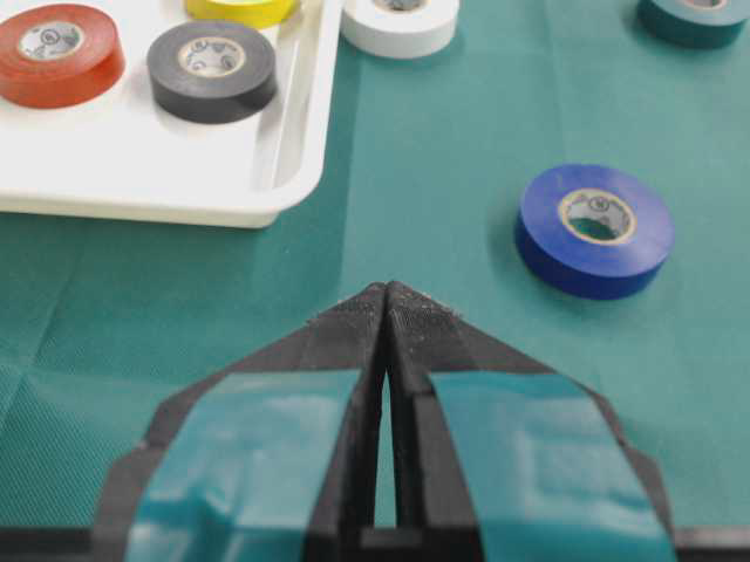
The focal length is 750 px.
**Question:** Taking depth into account, what's the distance between the blue tape at <587, 266> and the white tape roll at <387, 28>? No need to be exact.
**Answer:** approx. 8 inches

**Question:** which is nearer, the blue tape at <587, 266> or the black roll at <212, 69>
**Answer:** the blue tape

**Question:** Planning a pinch grasp on the blue tape at <587, 266>: how wide is it? No need to be exact.
**Answer:** approx. 3 inches

**Question:** The white tape roll at <387, 28> — depth? No need to be exact.
**Answer:** approx. 17 inches

